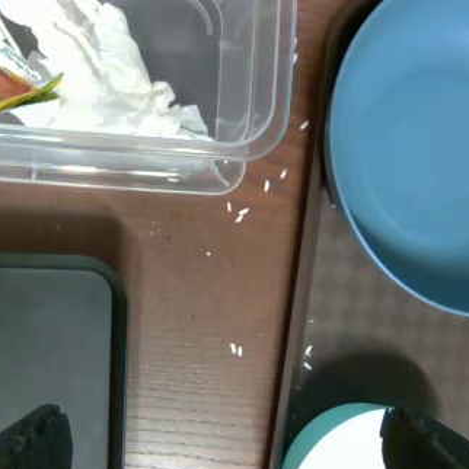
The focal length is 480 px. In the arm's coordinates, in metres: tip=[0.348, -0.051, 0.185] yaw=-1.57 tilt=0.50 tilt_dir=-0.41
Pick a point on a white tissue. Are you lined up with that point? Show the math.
White tissue: at (111, 102)
Going straight down, the gripper lands at: (154, 317)
Gap right in the picture ≈ -0.025 m
Gap up in the picture ≈ 0.108 m
Picture right, in the arm's axes = (cos(yaw), sin(yaw)) = (cos(-1.57), sin(-1.57)) = (0.001, -1.000)
Picture up, in the arm's axes = (-sin(yaw), cos(yaw)) = (1.000, 0.001)
Move = gap right × picture right + gap up × picture up = -0.025 × (0.001, -1.000) + 0.108 × (1.000, 0.001) = (0.108, 0.025) m
New position = tip + move = (0.348, -0.051) + (0.108, 0.025) = (0.456, -0.026) m
Length of the move = √(0.108² + 0.025²) = 0.111 m
Lined up (within 0.02 m)? 0.111 ≥ 0.02, so no
